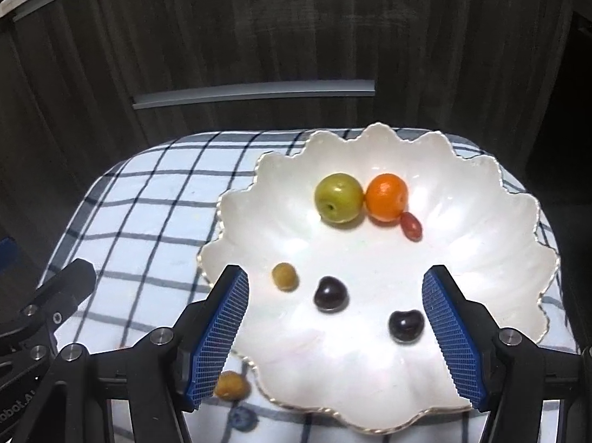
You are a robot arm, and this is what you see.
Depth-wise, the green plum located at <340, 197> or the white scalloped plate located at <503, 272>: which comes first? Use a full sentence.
In the depth comparison of the green plum located at <340, 197> and the white scalloped plate located at <503, 272>, the closer one is the white scalloped plate.
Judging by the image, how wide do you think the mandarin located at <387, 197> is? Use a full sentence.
The width across the mandarin located at <387, 197> works out to 4.2 cm.
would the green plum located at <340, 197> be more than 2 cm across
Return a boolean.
true
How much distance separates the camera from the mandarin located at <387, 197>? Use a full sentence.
The camera is separated from the mandarin located at <387, 197> by 30.8 cm.
